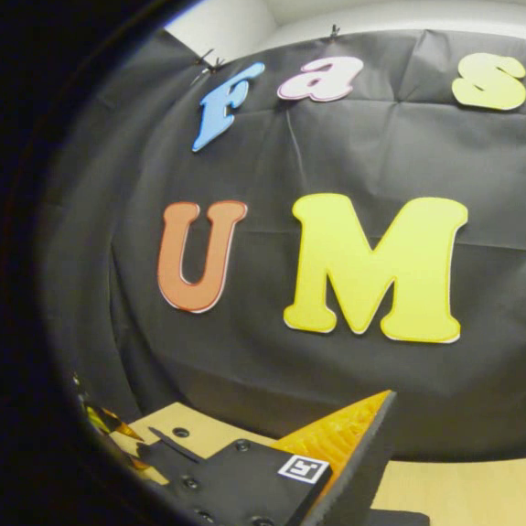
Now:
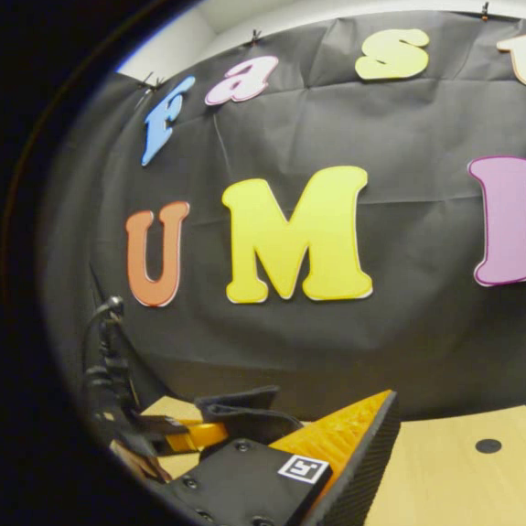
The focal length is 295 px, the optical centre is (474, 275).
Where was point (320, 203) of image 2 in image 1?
[413, 236]
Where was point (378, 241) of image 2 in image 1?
[471, 285]
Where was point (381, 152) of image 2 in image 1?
[478, 188]
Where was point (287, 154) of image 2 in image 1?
[377, 172]
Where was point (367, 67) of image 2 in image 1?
[464, 90]
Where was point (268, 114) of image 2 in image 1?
[354, 123]
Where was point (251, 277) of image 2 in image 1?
[317, 303]
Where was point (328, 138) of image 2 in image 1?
[423, 163]
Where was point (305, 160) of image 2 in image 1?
[396, 183]
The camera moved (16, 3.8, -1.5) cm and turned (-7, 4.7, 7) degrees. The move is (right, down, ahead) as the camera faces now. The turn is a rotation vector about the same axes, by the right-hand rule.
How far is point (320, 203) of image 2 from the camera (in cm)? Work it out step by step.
Match in image 1: (413, 236)
Lens distortion: too large to triangulate
Depth ≈ 59.9 cm
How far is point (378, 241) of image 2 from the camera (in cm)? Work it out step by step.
Match in image 1: (471, 285)
Lens distortion: too large to triangulate
Depth ≈ 64.2 cm
